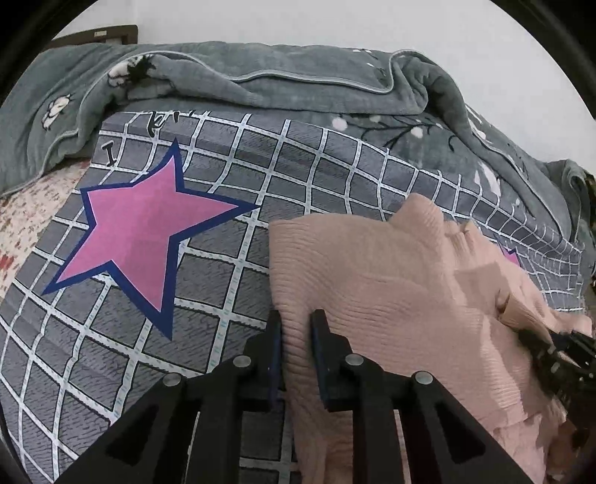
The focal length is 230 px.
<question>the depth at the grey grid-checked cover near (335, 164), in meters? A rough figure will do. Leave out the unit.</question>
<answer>0.23</answer>
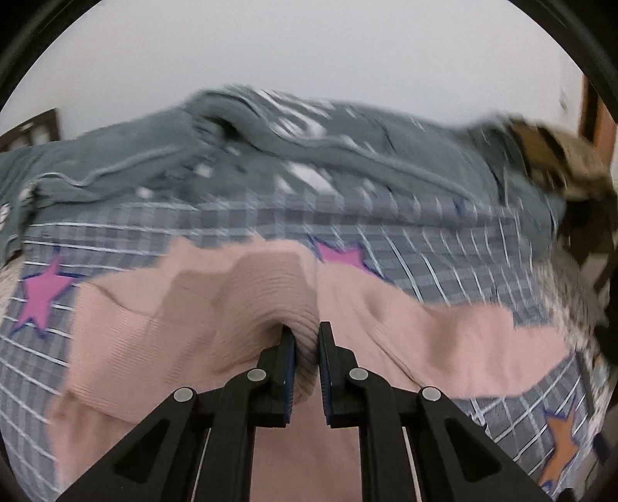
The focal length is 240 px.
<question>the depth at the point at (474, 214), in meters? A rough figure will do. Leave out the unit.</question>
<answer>0.34</answer>
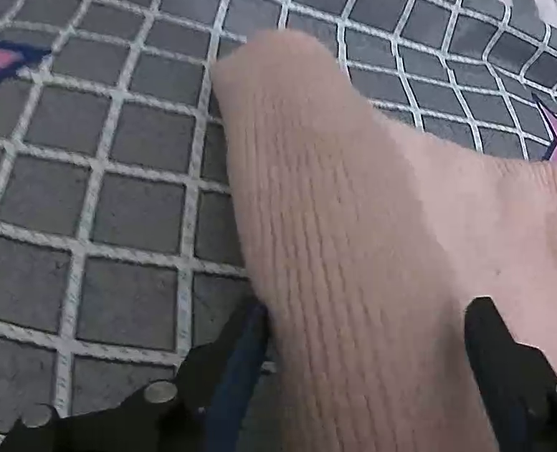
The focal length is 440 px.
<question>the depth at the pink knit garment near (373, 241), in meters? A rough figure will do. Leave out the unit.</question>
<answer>0.13</answer>
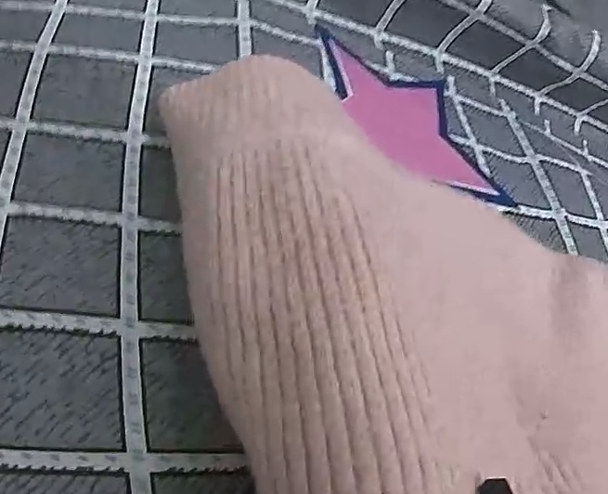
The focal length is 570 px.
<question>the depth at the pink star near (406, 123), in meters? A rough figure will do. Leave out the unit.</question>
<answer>0.27</answer>
